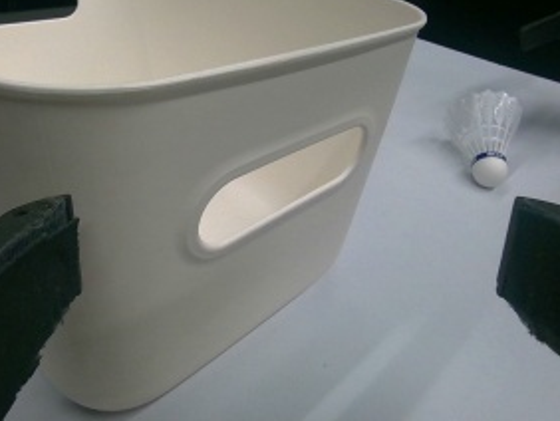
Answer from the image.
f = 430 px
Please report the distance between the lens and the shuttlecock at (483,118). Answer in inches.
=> 14.1 in
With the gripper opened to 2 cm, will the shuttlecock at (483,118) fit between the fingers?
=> No
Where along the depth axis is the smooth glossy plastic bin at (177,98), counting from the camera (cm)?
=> 9.6 cm
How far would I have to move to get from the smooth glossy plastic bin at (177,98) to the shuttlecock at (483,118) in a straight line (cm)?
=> 33.9 cm
